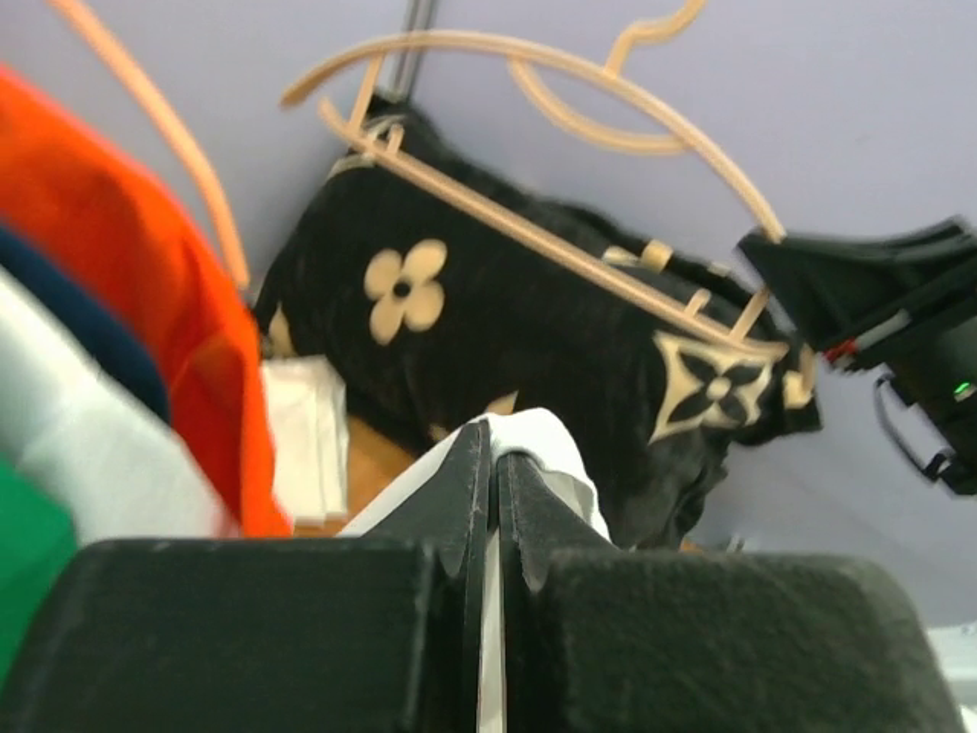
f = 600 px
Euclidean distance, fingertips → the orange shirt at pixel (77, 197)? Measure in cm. approximately 18.3 cm
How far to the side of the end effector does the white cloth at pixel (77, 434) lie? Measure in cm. 12.8 cm left
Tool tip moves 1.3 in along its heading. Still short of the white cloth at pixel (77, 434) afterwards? nope
